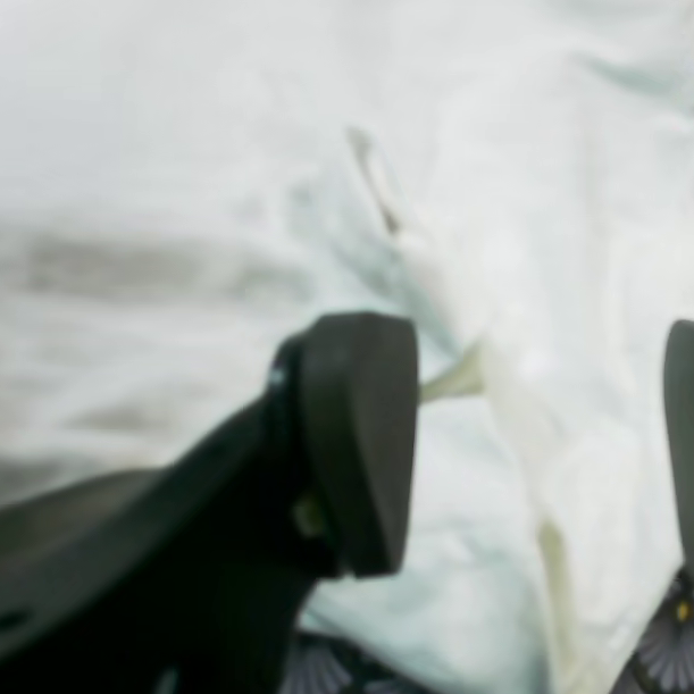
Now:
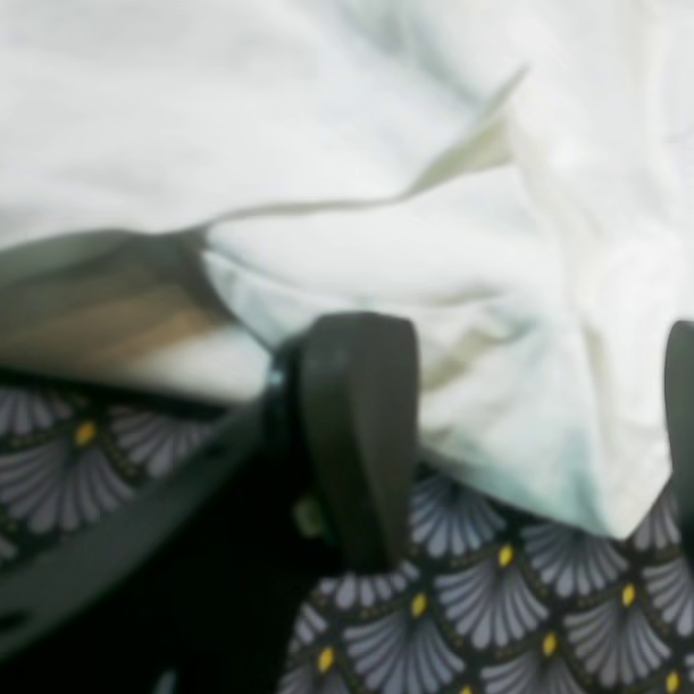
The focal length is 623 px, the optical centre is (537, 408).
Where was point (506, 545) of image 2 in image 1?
out of view
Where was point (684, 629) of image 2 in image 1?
out of view
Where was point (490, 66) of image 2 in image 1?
[467, 322]
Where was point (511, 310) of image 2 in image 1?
[479, 541]
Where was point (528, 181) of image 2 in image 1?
[497, 407]
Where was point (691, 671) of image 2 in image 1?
out of view
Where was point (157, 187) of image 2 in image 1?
[161, 425]
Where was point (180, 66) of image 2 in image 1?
[186, 304]
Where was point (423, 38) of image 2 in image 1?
[407, 288]
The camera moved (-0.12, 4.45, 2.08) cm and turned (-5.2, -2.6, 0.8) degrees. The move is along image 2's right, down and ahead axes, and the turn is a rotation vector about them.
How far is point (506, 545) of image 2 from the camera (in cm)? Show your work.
Same point in image 1: out of view, so can't triangulate
Depth by eye ≈ 17.9 cm
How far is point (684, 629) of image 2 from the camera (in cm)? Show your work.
Same point in image 1: out of view, so can't triangulate
Depth by eye ≈ 18.5 cm
